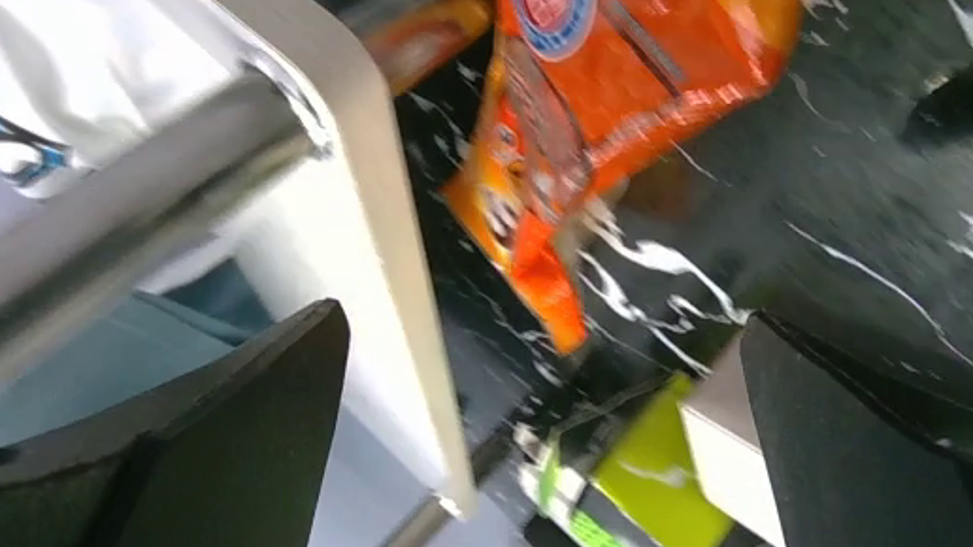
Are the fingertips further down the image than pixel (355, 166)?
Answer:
yes
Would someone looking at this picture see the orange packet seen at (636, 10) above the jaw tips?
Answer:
yes
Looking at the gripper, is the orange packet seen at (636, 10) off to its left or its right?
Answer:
right
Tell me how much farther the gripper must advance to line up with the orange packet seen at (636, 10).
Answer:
2.9 cm
